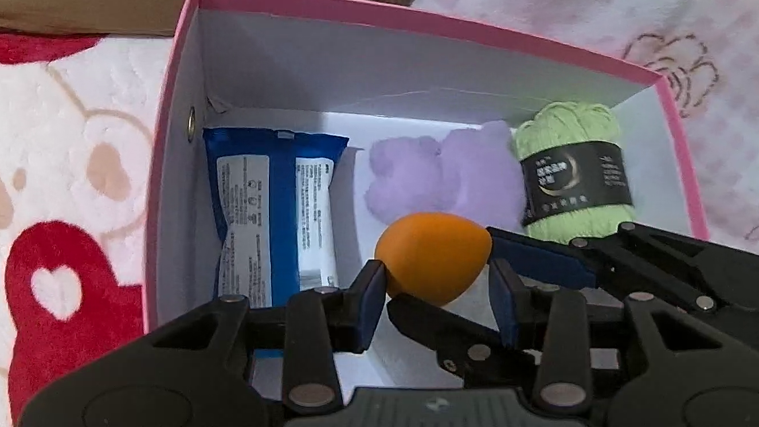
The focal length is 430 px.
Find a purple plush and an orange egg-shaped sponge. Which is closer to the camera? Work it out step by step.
Purple plush: at (469, 175), depth ≈ 24.9 cm
Orange egg-shaped sponge: at (434, 255), depth ≈ 15.0 cm
Comparison: 15.0 < 24.9
Answer: orange egg-shaped sponge
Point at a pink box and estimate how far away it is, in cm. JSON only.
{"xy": [367, 71], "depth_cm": 22.0}
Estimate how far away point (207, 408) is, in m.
0.05
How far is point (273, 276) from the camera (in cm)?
19.4
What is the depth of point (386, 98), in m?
0.25
